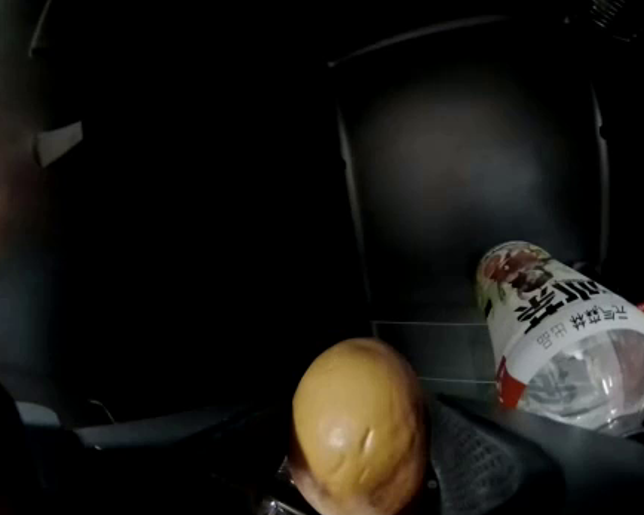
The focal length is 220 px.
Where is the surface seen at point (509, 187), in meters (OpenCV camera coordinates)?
(0.188, -0.078, 0.183)

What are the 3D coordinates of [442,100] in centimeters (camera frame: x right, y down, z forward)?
(12.4, -17.7, 20.3)

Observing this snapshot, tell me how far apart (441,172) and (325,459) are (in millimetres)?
262

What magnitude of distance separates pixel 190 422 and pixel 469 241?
10.43 inches

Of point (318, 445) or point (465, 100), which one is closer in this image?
point (318, 445)

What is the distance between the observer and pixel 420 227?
9.54 inches

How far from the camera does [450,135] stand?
0.679ft

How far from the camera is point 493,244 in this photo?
200 millimetres

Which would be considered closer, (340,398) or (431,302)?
(340,398)

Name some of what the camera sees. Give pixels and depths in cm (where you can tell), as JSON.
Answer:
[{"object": "clear bottle", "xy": [573, 348]}, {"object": "black fridge", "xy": [463, 184], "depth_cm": 20.9}, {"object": "egg-shaped food", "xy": [355, 422], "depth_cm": 6.2}]

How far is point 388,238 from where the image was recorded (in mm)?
265

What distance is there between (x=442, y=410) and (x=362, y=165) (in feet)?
0.87

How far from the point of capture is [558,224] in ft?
0.52

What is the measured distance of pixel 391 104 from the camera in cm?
23.5

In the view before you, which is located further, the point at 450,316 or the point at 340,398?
the point at 450,316

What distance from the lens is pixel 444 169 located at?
0.714 ft

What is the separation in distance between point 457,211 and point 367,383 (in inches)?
8.64

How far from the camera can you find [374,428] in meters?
0.06
